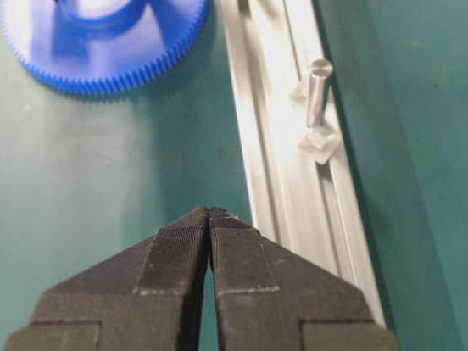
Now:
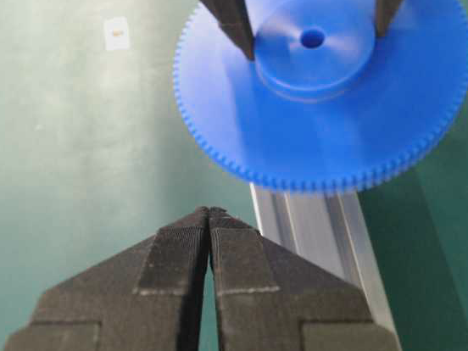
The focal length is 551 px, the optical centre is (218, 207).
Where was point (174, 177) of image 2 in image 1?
[168, 169]
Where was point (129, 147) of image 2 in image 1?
[121, 135]
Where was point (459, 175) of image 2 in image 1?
[461, 180]
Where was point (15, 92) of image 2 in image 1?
[2, 70]
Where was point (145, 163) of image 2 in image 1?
[138, 152]
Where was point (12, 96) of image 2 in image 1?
out of view
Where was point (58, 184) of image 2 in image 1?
[47, 171]
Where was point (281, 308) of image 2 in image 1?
on the gripper
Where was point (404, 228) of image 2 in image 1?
[402, 233]
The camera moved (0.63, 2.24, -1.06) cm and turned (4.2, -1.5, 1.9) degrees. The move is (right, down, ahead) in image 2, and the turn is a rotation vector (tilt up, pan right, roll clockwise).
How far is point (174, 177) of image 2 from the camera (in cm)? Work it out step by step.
Match in image 1: (168, 169)
Lens distortion: small
With the camera's turn undone = (168, 169) rotated by (-4.2, 1.5, -1.9) degrees = (182, 211)
Parallax in y = 211 − 177 = 34 px
Pixels from centre = 211 − 207 = 4 px
Depth = (focal length × move down − pixels from centre × move ahead) ÷ parallax = (551 × 2.24 − 4 × (-1.06)) ÷ 34 = (1234.24 − (-4.24)) ÷ 34 = 1238.48 ÷ 34 = 36.4 cm
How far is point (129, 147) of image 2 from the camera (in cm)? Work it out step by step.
Match in image 1: (121, 135)
Lens distortion: small
With the camera's turn undone = (121, 135) rotated by (-4.2, 1.5, -1.9) degrees = (135, 179)
Parallax in y = 179 − 147 = 32 px
Pixels from centre = 179 − 207 = -28 px
Depth = (focal length × move down − pixels from centre × move ahead) ÷ parallax = (551 × 2.24 − (-28) × (-1.06)) ÷ 32 = (1234.24 − 29.68) ÷ 32 = 1204.56 ÷ 32 = 37.6 cm
